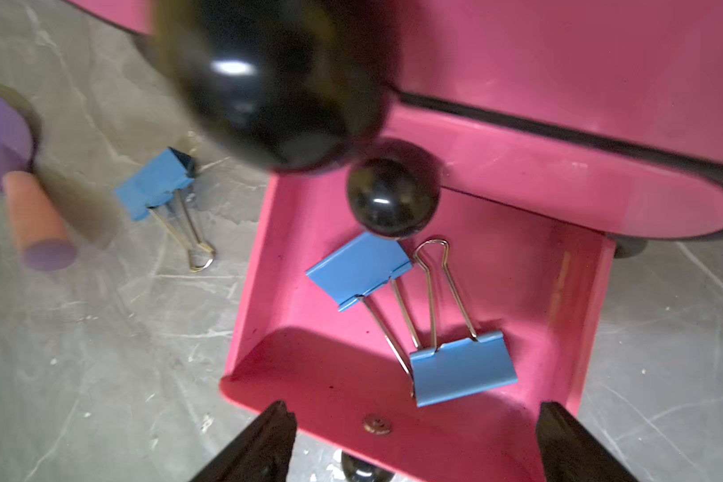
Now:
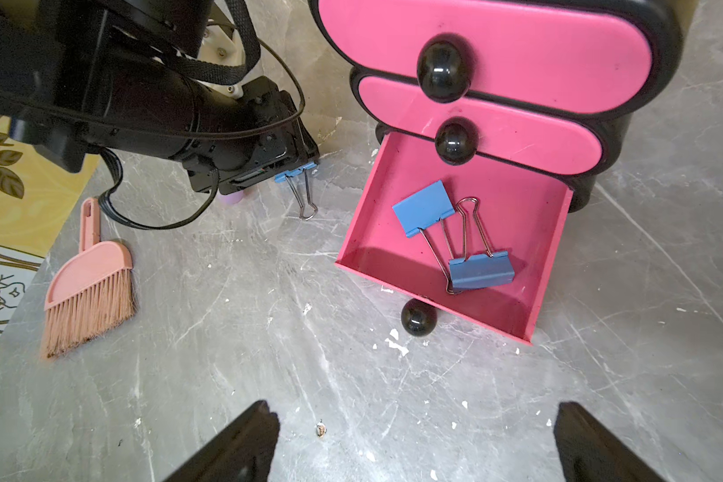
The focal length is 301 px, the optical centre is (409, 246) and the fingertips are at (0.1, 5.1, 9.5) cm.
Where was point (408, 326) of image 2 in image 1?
[350, 479]
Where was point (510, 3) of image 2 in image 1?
out of view
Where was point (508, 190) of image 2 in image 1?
[496, 225]
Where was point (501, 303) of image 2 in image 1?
[496, 411]
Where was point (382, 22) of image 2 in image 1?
out of view
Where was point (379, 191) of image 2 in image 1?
[286, 240]
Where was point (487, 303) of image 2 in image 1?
[474, 413]
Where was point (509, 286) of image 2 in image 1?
[508, 387]
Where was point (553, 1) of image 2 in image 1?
out of view
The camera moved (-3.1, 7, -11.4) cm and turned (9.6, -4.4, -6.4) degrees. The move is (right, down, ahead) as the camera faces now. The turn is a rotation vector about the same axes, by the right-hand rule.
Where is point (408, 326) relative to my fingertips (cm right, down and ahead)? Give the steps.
In image 1: (350, 479)
Lens distortion: small
Corrected for the turn = (350, 479) rotated by (-9.6, 4.4, 6.4) degrees = (334, 559)
Disparity in y = 559 - 326 = 233 px
Pixels from centre = 559 - 246 = 313 px
Depth = (focal length · move down - pixels from centre · move ahead) / disparity = (301 · 7 - 313 · (-11.4)) / 233 = (2107 - (-3568.2)) / 233 = 5675.2 / 233 = 24.4 cm
Right of the camera ≈ -0.1 cm
Down from the camera ≈ 6.1 cm
From the fingertips = (right, down, depth) - fingertips = (-0.1, 6.1, 24.4) - (0.1, 5.1, 9.5) = (-0.2, 1.0, 14.9) cm
If I closed now, would that point be between the fingertips? no
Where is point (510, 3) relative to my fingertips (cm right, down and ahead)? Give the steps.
In image 1: out of view, so can't triangulate
Estimated depth ≈ 12.6 cm
Right of the camera ≈ 4.2 cm
Down from the camera ≈ -9.5 cm
From the fingertips = (right, down, depth) - fingertips = (4.2, -9.5, 12.6) - (0.1, 5.1, 9.5) = (4.1, -14.6, 3.1) cm
If I closed now, would that point be between the fingertips? no
